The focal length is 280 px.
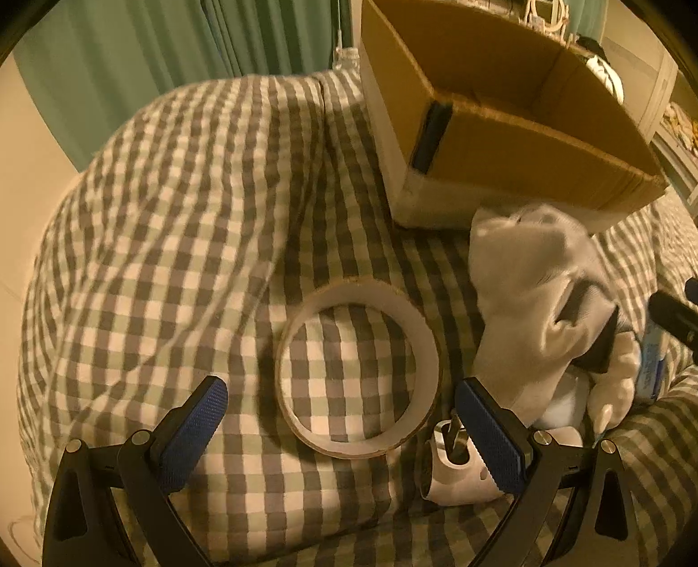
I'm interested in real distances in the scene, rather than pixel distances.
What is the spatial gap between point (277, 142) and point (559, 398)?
0.317 m

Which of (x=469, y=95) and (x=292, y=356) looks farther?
(x=469, y=95)

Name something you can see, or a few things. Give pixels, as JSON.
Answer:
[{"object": "flat cardboard tape ring", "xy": [358, 370]}]

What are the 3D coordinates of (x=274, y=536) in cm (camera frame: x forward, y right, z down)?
(10.3, -4.1, 14.0)

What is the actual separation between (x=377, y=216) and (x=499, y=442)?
16.7 centimetres

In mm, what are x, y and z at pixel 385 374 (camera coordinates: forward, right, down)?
(156, 21, 53)

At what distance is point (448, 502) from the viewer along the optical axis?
0.109 metres

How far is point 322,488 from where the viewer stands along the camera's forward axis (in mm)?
123

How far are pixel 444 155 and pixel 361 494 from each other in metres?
0.178

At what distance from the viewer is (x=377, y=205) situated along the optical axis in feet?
0.669

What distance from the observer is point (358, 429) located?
5.67 inches

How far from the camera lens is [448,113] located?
0.083 meters

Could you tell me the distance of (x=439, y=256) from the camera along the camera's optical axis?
0.600ft

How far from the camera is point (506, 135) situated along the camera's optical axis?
90 millimetres

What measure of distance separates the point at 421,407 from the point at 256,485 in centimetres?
10.2

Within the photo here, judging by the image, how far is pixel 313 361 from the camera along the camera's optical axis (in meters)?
0.155

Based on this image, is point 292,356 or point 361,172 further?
point 361,172

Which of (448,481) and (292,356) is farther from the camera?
(292,356)
